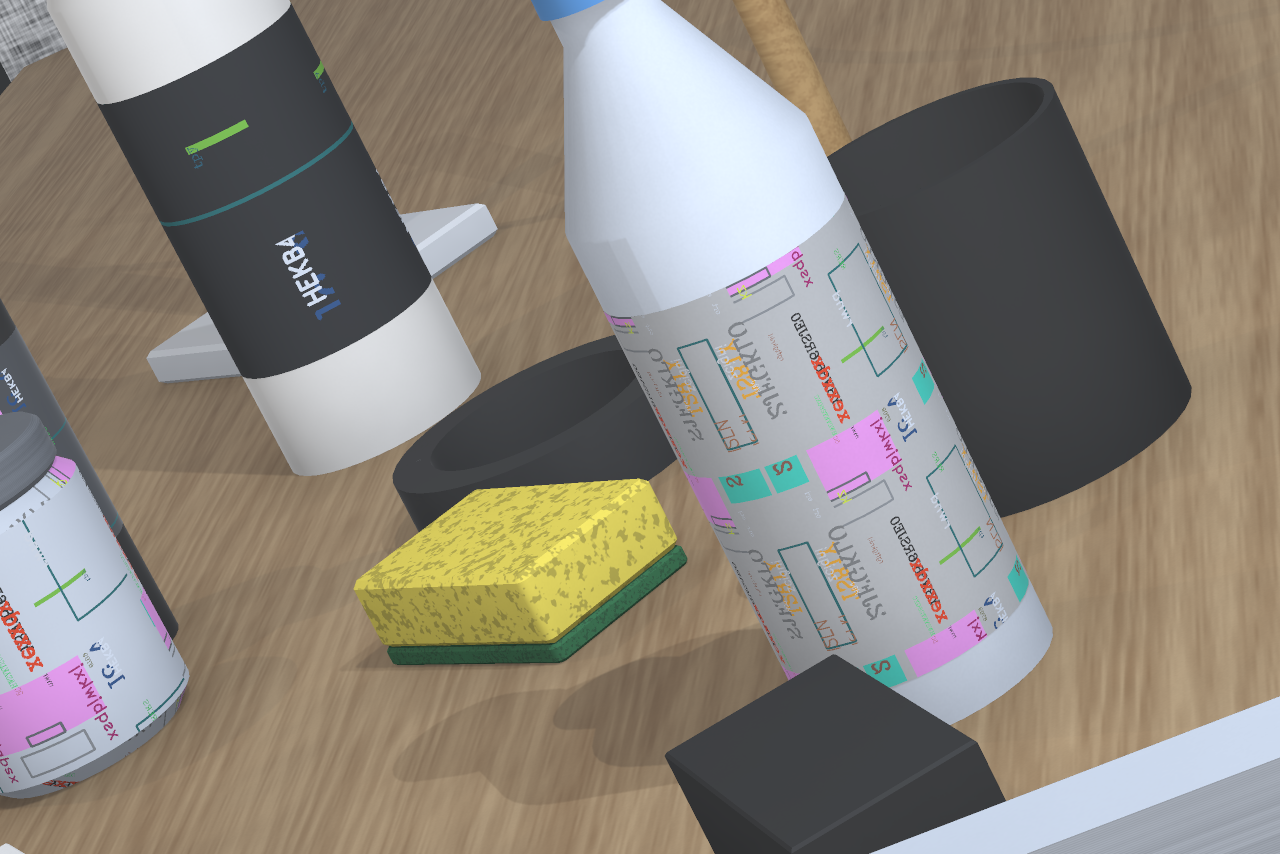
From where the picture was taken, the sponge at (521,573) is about 1.2 m away.
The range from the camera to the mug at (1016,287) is 1.2 m.
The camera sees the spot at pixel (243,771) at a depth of 1.3 m.
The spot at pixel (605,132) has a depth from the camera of 1.0 m.
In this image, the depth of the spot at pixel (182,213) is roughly 1.5 m.
